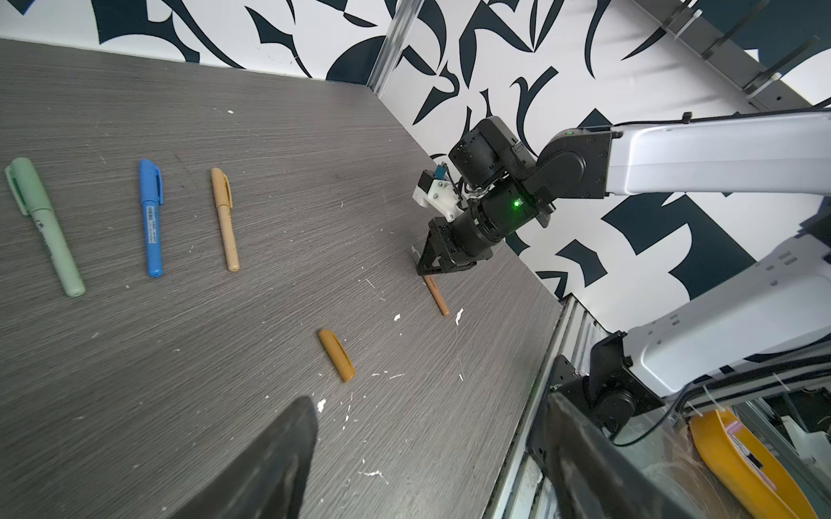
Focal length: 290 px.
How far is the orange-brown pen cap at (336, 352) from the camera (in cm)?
30.0
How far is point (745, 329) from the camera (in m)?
0.28
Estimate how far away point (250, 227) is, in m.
0.35
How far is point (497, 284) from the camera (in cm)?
56.4
